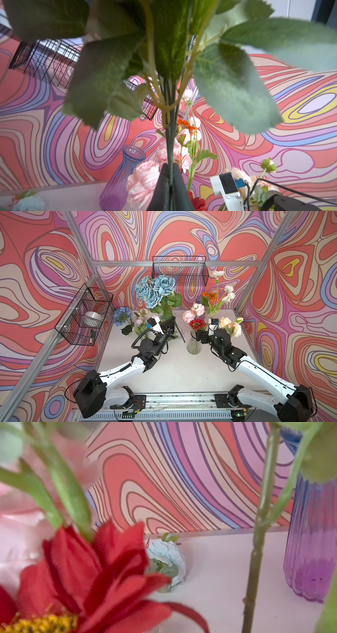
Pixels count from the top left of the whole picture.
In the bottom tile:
**Question:** If I'm looking through this camera, how far away is pixel [47, 560]? Tell me briefly.
**Answer:** Pixel [47, 560] sits about 0.09 m away.

**Question:** Can you see whether pixel [112, 579] or pixel [159, 550] is farther from the camera? Tell me briefly.
**Answer:** Pixel [159, 550].

**Question:** what depth is pixel [149, 498] at
Tell me briefly.
**Answer:** Its depth is about 0.62 m.

**Question:** Given pixel [165, 499] and pixel [84, 570], return the one closer to the camera. Tell me briefly.
**Answer:** Pixel [84, 570] is in front.

**Question:** Estimate the true distance between pixel [159, 550] and pixel [84, 570]. Tell me briefly.
**Answer:** ~0.39 m

